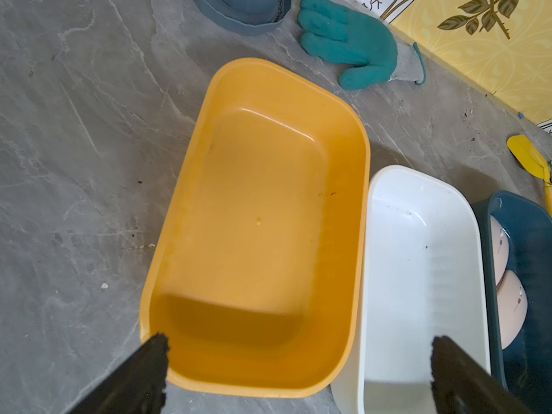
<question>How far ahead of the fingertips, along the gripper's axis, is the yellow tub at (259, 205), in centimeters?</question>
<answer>19.1</answer>
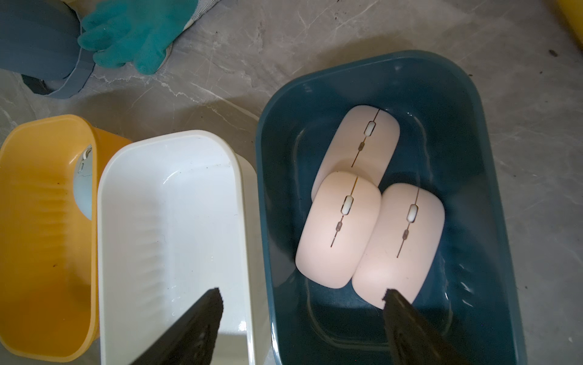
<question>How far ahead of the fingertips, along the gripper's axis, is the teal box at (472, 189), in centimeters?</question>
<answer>6.9</answer>
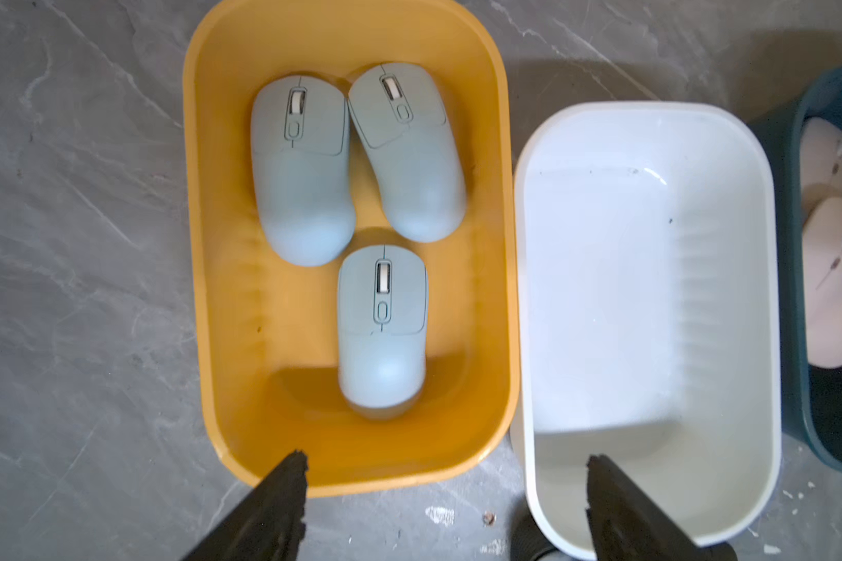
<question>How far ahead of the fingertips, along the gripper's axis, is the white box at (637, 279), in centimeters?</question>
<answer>17.6</answer>
